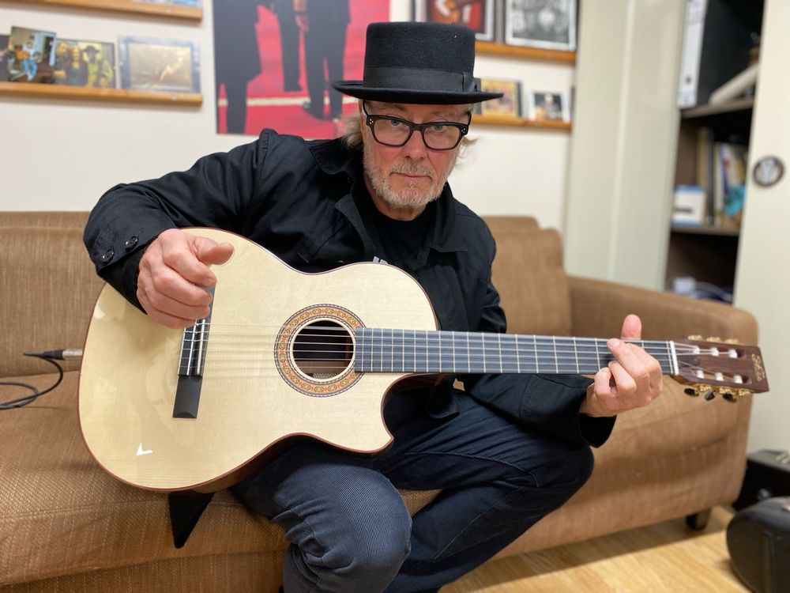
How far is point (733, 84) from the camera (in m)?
2.06
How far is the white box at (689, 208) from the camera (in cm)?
226.8
